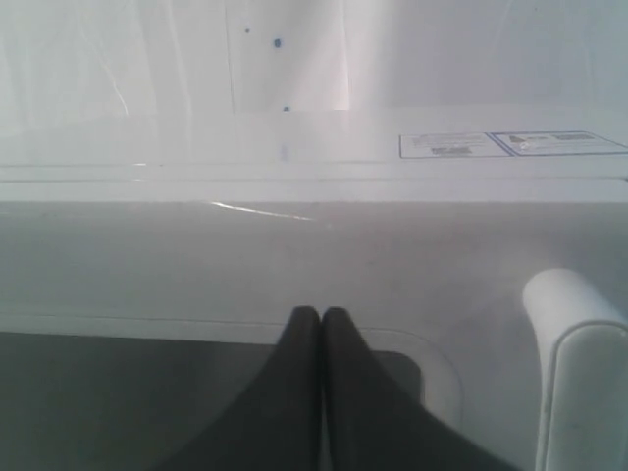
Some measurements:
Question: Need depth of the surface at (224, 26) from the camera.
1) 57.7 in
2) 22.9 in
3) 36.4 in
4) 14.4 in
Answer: 2

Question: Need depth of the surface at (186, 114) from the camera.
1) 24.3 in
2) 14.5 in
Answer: 1

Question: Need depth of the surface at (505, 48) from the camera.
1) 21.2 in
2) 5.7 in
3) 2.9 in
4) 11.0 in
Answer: 1

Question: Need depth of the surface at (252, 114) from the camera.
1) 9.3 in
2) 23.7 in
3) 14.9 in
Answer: 2

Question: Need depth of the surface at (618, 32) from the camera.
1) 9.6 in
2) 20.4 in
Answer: 2

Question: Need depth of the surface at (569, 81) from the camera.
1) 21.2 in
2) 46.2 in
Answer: 1

